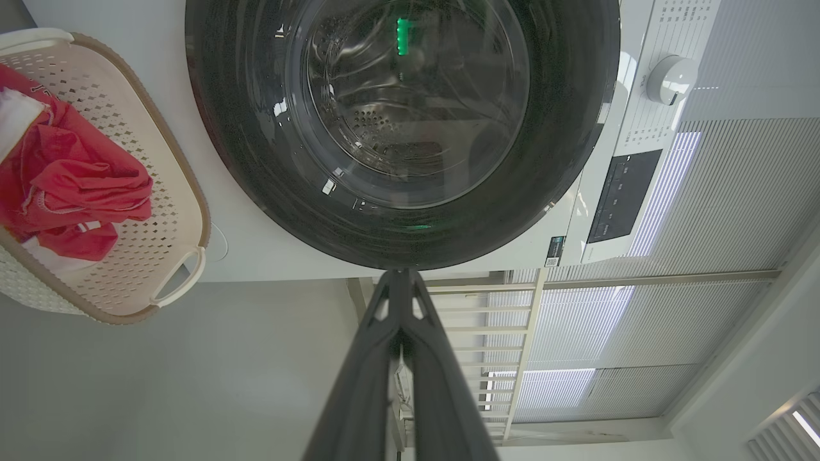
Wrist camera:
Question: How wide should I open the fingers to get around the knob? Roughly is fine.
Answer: roughly 58 mm

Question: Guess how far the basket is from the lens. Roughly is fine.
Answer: roughly 396 mm

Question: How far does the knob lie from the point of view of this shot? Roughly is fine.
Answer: roughly 386 mm

